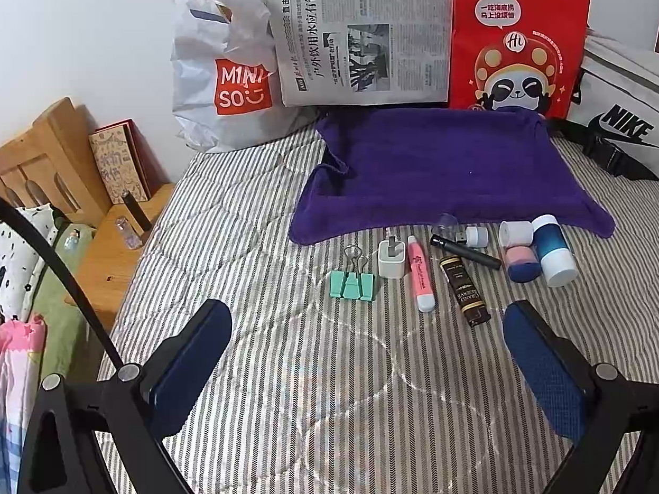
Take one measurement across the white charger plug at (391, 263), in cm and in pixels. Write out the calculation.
True span ≈ 4.5 cm
Opposite edges: (391, 235), (391, 279)
Apparent span = 279 - 235 = 44 px
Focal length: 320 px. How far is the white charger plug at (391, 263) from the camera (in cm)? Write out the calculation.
Depth = focal length * true span / apparent span = 320 * 4.5 / 44 = 32.7 cm
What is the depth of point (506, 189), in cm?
39.5
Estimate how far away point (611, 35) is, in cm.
44.7
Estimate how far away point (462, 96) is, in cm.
48.4
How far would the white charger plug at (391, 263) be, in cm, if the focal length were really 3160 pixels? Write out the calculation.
Depth = focal length * true span / apparent span = 3160 * 4.5 / 44 = 323.2 cm
